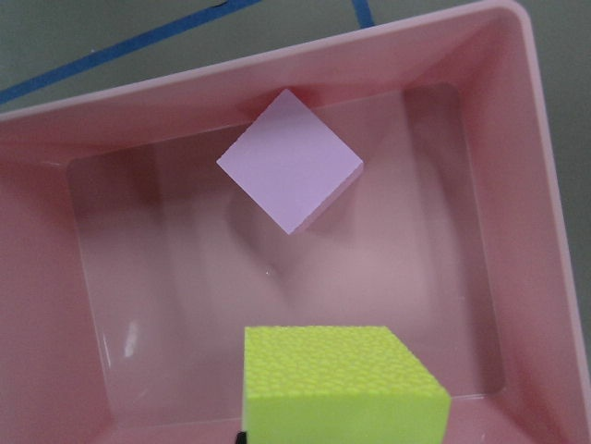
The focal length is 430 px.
the spot at pixel (369,33) distance from lens ... 203 millimetres
the spot at pixel (474,131) distance from lens ... 279 millimetres
the spot at pixel (557,55) distance from lens ... 282 millimetres
the spot at pixel (99,419) distance from lens ... 329 millimetres
the spot at pixel (193,376) distance from lens ... 330 millimetres
the spot at pixel (154,213) distance from lens ... 327 millimetres
